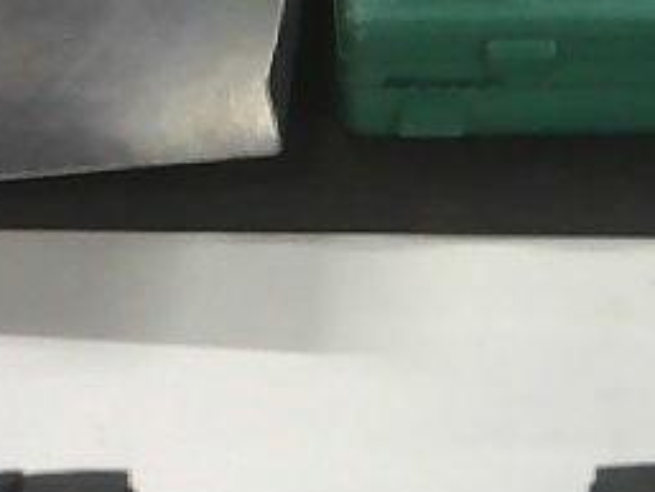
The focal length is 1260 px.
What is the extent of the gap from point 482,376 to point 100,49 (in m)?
0.292

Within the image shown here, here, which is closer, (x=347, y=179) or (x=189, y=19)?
(x=347, y=179)

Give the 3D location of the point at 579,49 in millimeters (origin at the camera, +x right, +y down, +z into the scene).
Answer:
(134, -104, 661)

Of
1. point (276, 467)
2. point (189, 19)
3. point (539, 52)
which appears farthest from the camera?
point (189, 19)

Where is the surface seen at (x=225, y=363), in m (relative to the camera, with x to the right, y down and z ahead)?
(-0.049, 0.057, 0.607)

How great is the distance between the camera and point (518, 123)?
0.684 metres

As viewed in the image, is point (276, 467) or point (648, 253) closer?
point (276, 467)

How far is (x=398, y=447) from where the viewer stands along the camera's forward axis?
1.848 feet

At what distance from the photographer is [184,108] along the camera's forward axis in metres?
0.644

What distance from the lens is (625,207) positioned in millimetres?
688

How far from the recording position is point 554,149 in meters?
0.698

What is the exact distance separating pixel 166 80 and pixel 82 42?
7.9 centimetres

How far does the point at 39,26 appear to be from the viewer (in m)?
0.749

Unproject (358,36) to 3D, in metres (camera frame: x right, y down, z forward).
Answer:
(0.016, -0.110, 0.659)

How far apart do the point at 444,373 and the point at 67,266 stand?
211 mm

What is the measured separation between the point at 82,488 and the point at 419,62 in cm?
56.7

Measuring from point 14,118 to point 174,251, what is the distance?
0.108 meters

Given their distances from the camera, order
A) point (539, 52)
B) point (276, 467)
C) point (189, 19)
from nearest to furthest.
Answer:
point (276, 467)
point (539, 52)
point (189, 19)

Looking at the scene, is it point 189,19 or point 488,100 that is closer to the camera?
point 488,100

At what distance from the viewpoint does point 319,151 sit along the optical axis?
2.282 ft

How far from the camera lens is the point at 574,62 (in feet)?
2.181

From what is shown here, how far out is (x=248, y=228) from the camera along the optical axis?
692mm

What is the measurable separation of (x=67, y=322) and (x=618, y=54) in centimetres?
31.8
